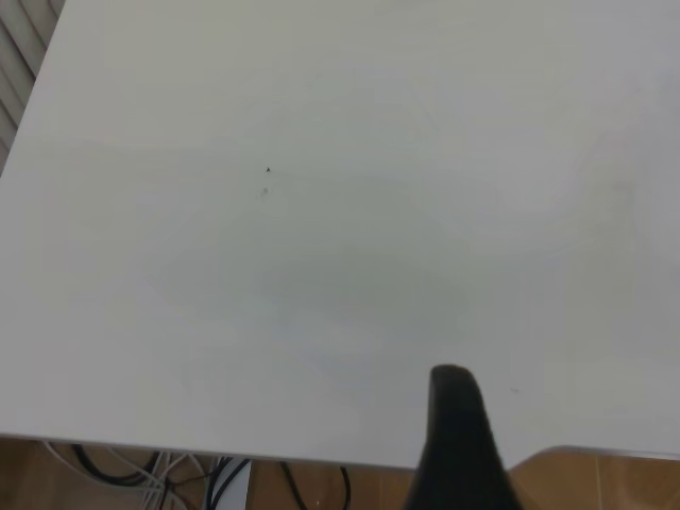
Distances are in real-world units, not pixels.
<question>what is distance between the spot at pixel (182,359) and the spot at pixel (341,61)
A rough figure will do. Tell me briefly.</question>
<answer>Roughly 0.32 m.</answer>
<question>What is the Euclidean distance between the spot at pixel (271,485) and the spot at pixel (20,392)? A rough figure will do. Tell me briefly.</question>
<answer>About 1.27 m apart.</answer>
<question>Is it the case that the spot at pixel (281,308) is closer to the camera than the spot at pixel (341,61)?</question>
<answer>Yes.</answer>
<question>Report the depth value at the spot at pixel (271,485). A rough figure will do. Answer in a sentence.</question>
<answer>Its depth is about 1.66 m.</answer>
<question>distance from the spot at pixel (3,169) to the spot at pixel (522,228)? A rough figure will do. Tell me briefly.</question>
<answer>0.45 m</answer>
<question>Pick the farther one: the spot at pixel (3,169) or the spot at pixel (20,392). Tell me briefly.</question>
<answer>The spot at pixel (3,169), by depth.</answer>
<question>i need the depth for the spot at pixel (522,228)
A rough figure will do. Tell me briefly.</question>
<answer>0.55 m or so.</answer>
